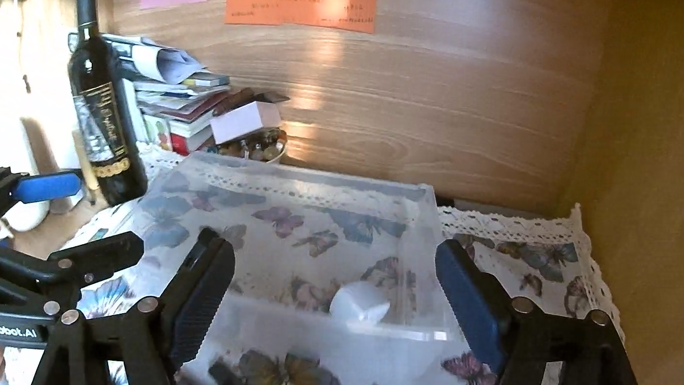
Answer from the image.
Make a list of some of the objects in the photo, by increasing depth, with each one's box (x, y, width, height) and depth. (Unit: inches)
- white plastic cap: [329, 281, 61, 42]; 8.0 in
- book stack: [130, 70, 101, 85]; 12.6 in
- white small box: [210, 101, 71, 43]; 13.8 in

